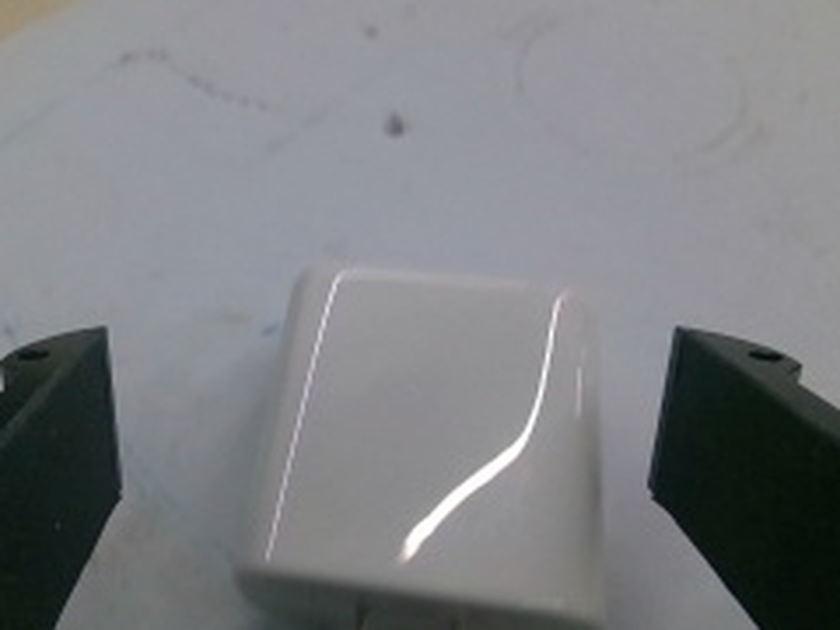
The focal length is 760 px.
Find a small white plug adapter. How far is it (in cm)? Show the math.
Pixel: (428, 463)
Edge pixels: (260, 468), (599, 539)
Size in pixels = sqrt((599 - 260)^2 + (539 - 468)^2) = 346 px
Physical size ≈ 4.4 cm
Distance from the camera = focal length * physical size / size in pixels = 760 * 4.4 / 346 = 9.7 cm
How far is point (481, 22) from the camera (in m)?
0.186
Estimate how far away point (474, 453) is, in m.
0.099
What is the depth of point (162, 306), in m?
0.147
